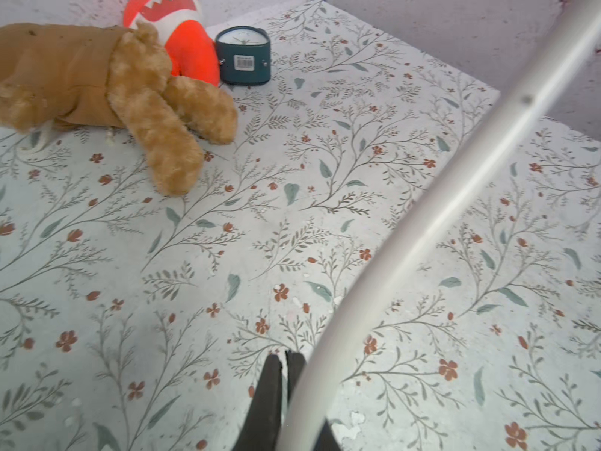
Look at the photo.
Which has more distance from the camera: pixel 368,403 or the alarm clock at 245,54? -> alarm clock at 245,54
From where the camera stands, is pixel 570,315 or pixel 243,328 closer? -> pixel 243,328
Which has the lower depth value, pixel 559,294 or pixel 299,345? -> pixel 299,345
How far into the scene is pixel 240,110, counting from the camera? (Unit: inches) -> 15.2
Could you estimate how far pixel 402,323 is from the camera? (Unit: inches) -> 10.1
